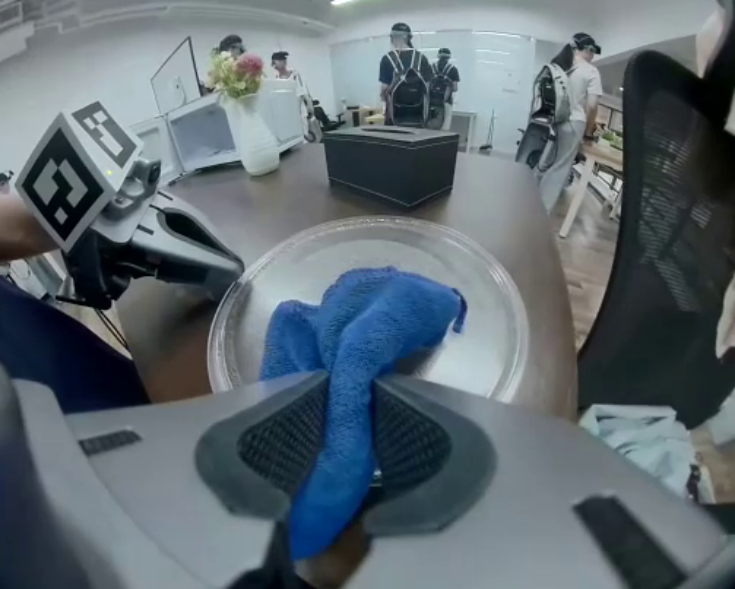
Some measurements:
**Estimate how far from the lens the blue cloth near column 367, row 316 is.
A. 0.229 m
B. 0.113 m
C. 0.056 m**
B

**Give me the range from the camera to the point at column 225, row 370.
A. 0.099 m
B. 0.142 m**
B

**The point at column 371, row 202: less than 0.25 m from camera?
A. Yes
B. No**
B

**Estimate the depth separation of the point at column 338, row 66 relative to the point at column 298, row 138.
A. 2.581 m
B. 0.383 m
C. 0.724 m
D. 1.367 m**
A

